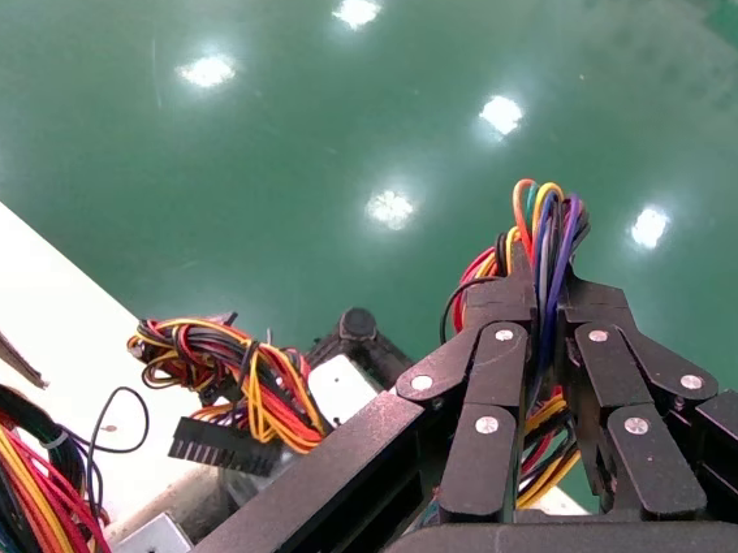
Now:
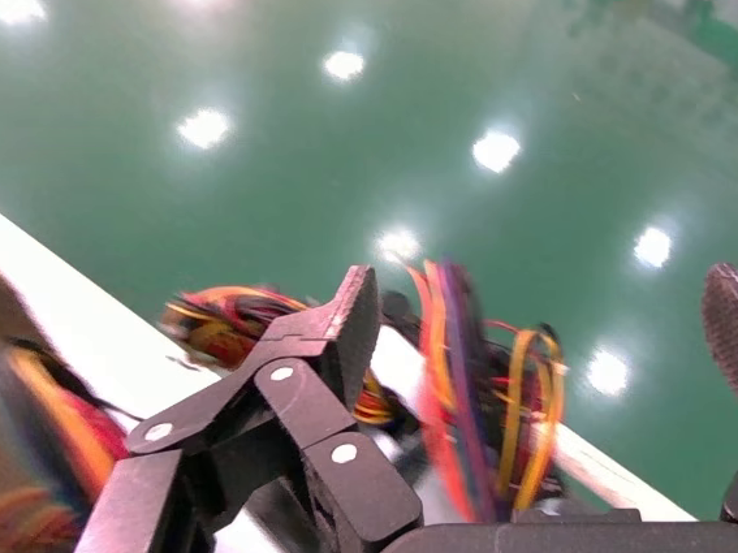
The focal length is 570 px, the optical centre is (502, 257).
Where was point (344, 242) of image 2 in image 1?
[332, 211]
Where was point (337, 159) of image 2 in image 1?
[335, 122]
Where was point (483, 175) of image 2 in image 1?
[482, 146]
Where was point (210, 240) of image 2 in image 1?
[201, 195]
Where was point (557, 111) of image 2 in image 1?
[562, 88]
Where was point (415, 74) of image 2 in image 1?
[422, 39]
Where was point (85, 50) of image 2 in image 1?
out of view
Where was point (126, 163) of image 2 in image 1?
[121, 110]
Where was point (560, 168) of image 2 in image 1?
[559, 148]
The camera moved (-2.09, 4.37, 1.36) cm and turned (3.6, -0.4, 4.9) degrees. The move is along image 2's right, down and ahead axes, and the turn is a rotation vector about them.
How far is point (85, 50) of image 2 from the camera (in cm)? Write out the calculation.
In image 1: out of view, so can't triangulate
Depth ≈ 179.7 cm
